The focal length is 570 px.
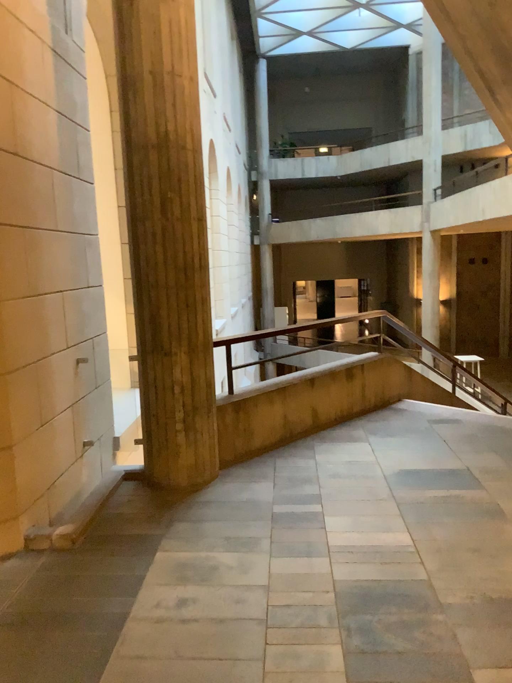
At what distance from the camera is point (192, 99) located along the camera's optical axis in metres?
3.55

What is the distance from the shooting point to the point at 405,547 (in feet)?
9.63

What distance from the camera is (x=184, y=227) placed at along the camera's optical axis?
3607 mm

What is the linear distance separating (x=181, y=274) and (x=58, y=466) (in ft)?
4.69

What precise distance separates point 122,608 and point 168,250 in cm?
207

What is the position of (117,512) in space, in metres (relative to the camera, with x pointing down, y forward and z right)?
(1.09, 3.47, -0.84)

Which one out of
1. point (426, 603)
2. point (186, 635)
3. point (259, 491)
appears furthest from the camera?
point (259, 491)

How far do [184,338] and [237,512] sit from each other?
1136 millimetres

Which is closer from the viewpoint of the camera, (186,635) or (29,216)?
(186,635)

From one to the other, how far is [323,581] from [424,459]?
177 cm

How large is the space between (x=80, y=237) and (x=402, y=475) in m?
2.78

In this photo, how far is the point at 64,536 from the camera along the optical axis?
3.09 meters

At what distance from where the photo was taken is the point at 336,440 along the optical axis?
4.69 metres

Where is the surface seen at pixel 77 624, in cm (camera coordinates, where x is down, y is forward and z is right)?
(123, 241, -75)

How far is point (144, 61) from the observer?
3453 millimetres

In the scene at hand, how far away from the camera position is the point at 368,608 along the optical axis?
8.03 feet

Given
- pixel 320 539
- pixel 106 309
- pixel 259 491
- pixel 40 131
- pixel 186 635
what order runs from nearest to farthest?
pixel 186 635 → pixel 320 539 → pixel 40 131 → pixel 259 491 → pixel 106 309

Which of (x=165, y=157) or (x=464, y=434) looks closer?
(x=165, y=157)

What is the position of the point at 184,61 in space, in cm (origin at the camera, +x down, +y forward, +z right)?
(-169, 351, -44)

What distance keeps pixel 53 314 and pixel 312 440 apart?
236cm

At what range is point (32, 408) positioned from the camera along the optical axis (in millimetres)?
3182

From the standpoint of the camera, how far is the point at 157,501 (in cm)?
360

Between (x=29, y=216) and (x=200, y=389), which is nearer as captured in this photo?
(x=29, y=216)
